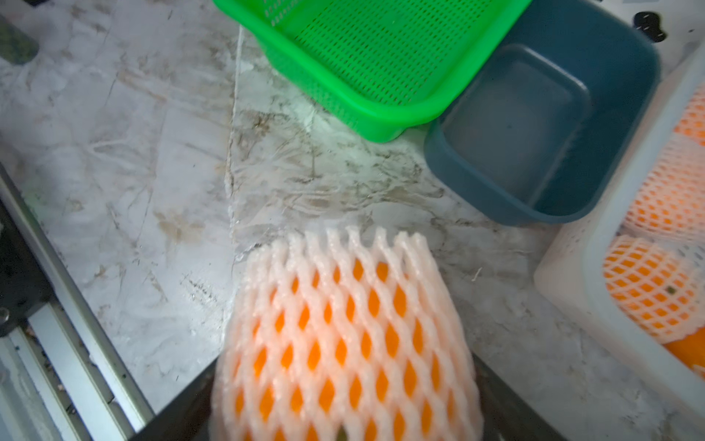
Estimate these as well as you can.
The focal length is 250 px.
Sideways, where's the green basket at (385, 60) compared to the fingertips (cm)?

right 4.6 centimetres

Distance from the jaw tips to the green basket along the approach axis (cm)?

30.4 centimetres

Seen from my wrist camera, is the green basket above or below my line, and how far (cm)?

up 11.6 centimetres

